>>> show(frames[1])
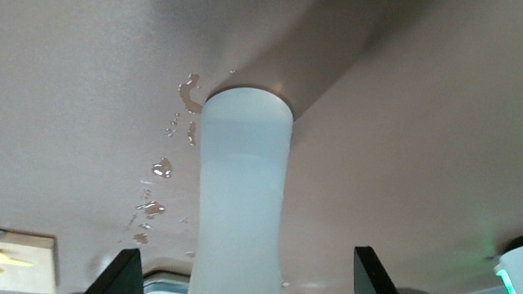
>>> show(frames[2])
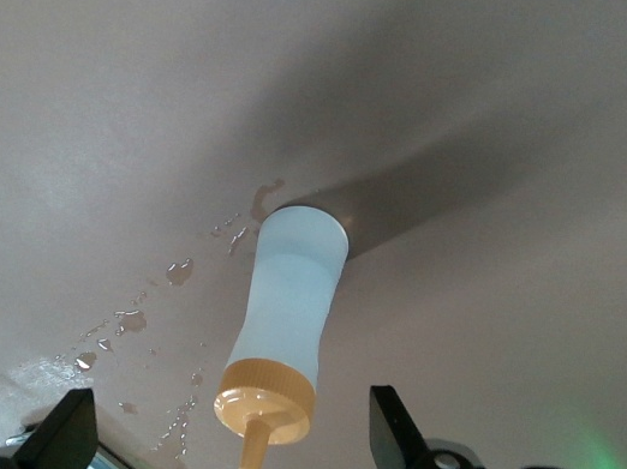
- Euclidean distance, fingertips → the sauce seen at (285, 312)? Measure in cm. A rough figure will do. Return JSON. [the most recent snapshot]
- {"estimate_cm": 12}
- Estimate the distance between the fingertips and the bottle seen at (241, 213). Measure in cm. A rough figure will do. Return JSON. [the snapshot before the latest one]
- {"estimate_cm": 5}
